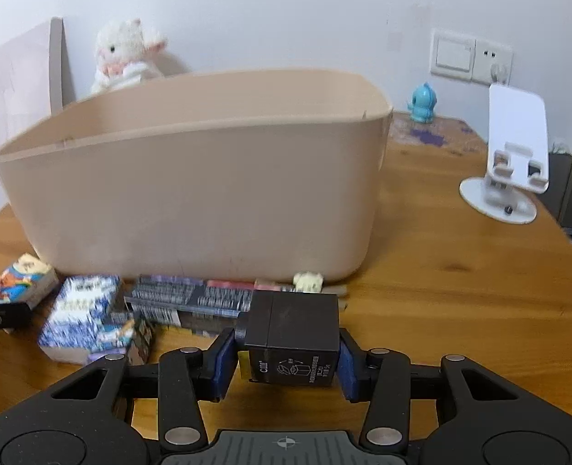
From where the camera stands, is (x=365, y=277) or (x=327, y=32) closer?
(x=365, y=277)

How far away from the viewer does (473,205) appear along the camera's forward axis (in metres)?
0.308

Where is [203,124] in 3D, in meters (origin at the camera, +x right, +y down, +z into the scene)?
(-0.039, -0.051, 0.154)

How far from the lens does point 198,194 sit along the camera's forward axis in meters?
0.179

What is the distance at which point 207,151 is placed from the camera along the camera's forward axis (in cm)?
16.2

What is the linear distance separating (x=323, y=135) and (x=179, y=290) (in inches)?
4.66

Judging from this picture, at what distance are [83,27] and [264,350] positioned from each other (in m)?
0.781

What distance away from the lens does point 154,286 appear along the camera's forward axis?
0.196 metres

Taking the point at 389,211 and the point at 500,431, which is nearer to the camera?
the point at 500,431

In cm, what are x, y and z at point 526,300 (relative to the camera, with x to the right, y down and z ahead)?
(17.6, 4.6, 20.1)

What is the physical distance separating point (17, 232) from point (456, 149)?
58.0 cm

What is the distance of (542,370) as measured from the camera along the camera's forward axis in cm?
15.1

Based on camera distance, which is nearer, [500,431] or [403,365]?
[500,431]

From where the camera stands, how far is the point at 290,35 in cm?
54.3

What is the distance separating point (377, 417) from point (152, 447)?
1.81 inches

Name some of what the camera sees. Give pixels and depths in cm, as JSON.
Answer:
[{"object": "black box", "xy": [293, 339], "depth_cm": 11.6}]

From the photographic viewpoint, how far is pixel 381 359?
9.2 centimetres

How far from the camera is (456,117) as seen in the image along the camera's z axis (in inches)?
22.79
